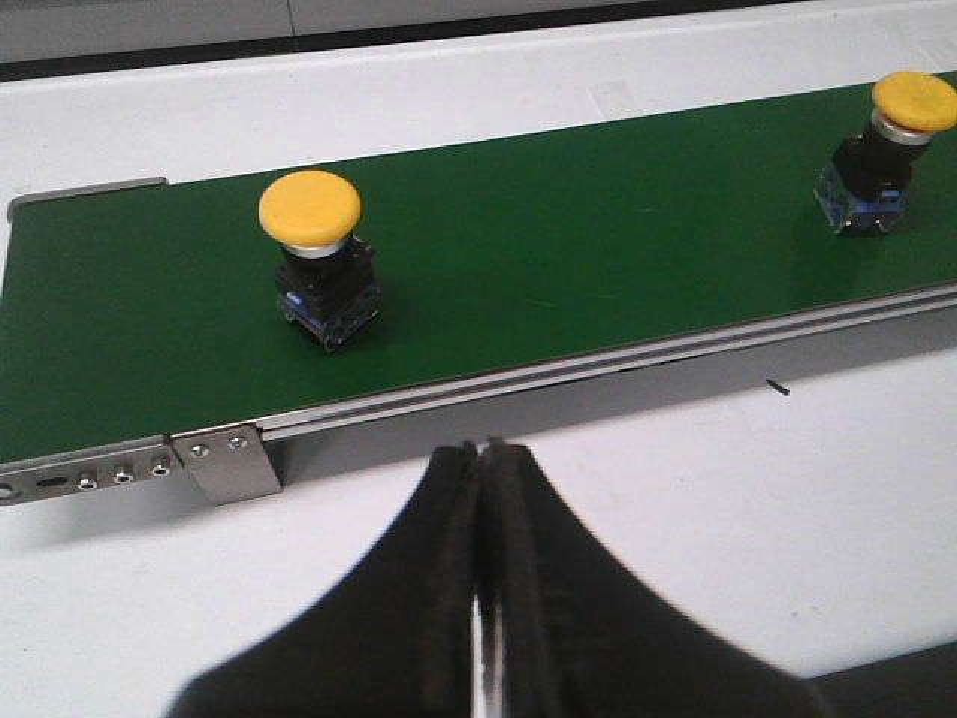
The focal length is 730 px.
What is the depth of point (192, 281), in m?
0.351
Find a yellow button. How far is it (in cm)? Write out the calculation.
Position in the image: (310, 208)
Opposite edges: (259, 207), (359, 207)
Span in the image = 359 − 259 = 100 px
True span ≈ 3.7 cm
Depth = focal length × true span ÷ span in the image = 730 × 3.7 ÷ 100 = 27.0 cm
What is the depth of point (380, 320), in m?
0.340
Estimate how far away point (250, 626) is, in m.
0.328
